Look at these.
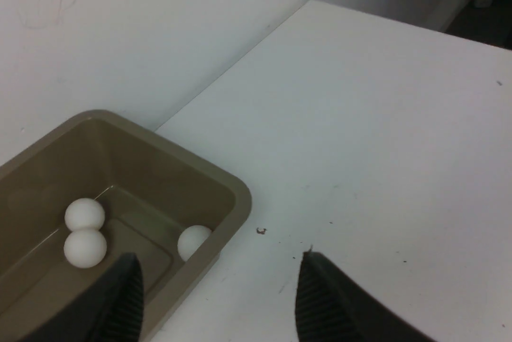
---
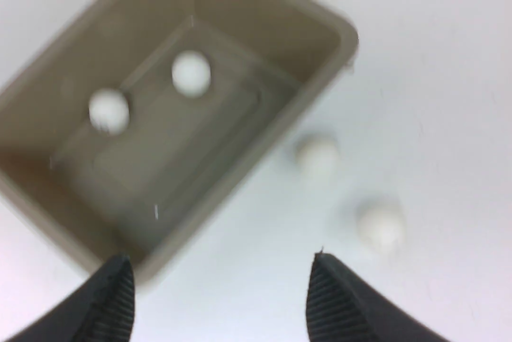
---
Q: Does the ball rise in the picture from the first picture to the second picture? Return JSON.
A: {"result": "yes"}
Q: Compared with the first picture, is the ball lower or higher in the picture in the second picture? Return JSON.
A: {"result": "higher"}
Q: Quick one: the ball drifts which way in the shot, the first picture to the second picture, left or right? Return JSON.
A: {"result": "right"}
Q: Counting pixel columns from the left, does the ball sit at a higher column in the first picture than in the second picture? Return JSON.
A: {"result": "no"}
